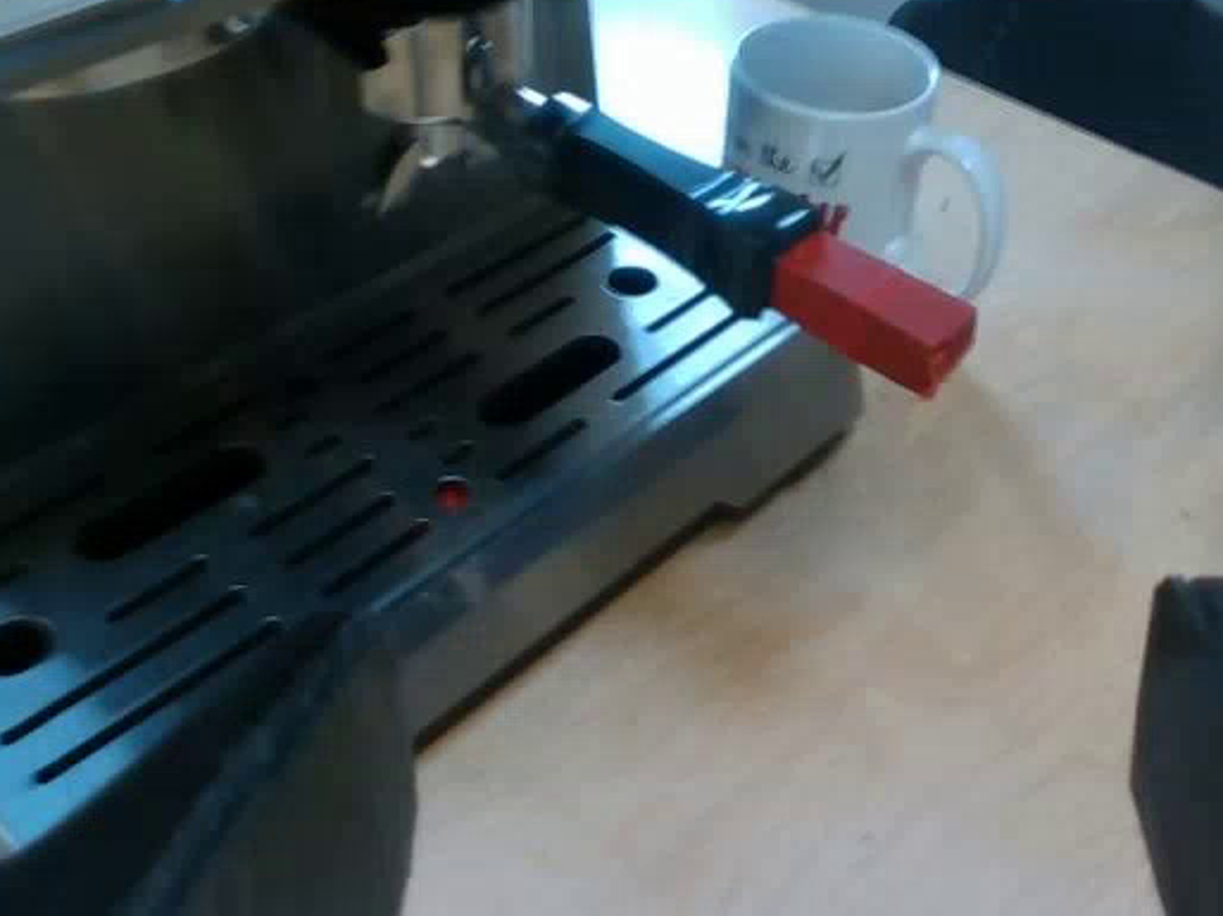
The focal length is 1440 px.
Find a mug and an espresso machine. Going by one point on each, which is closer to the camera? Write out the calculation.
Mug: at (845, 132), depth ≈ 52.8 cm
Espresso machine: at (750, 441), depth ≈ 46.9 cm
Compare the depths: 46.9 < 52.8
Closer to the camera: espresso machine
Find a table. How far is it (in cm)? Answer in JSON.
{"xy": [1071, 536], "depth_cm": 50.1}
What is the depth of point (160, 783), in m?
0.088
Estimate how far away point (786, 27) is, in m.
0.578
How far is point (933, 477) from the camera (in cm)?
51.9
